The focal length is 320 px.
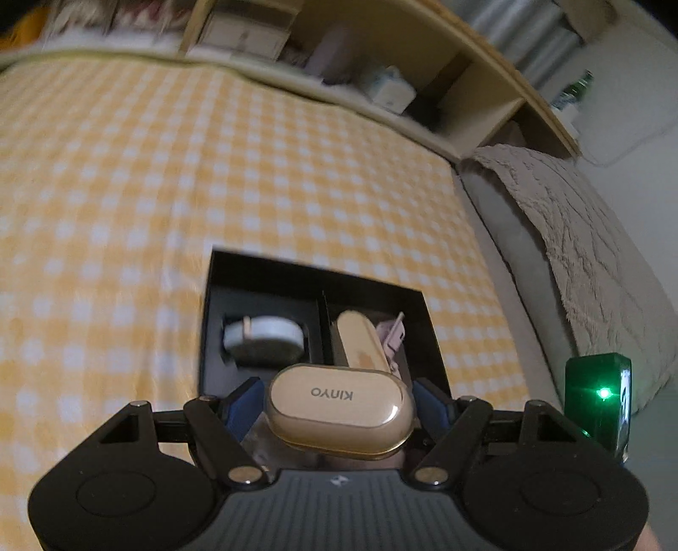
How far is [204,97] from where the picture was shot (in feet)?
1.145

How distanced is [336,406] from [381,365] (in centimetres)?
13.4

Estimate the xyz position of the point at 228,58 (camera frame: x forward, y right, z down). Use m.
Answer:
(0.414, -0.199, -0.454)

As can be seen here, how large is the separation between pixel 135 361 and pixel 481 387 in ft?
1.258

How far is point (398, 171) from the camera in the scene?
1.712ft

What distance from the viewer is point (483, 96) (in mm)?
622

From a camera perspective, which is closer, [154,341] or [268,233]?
[154,341]

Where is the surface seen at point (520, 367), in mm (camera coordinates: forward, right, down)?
(443, 293, 94)

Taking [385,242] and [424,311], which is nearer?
[424,311]

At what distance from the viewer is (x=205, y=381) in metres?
0.198

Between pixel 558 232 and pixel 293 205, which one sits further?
pixel 558 232

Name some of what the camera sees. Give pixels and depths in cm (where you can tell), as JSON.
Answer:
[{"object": "case", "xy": [339, 413], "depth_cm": 11.9}, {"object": "shelf", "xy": [424, 64], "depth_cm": 65.4}, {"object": "box", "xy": [209, 322]}]

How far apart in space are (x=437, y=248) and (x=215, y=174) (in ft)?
1.102

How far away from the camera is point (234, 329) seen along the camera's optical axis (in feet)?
0.708

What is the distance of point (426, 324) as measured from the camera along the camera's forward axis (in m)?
0.285

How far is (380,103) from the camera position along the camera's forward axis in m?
0.597

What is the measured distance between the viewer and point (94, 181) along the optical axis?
0.230m

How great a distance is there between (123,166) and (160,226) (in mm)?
97
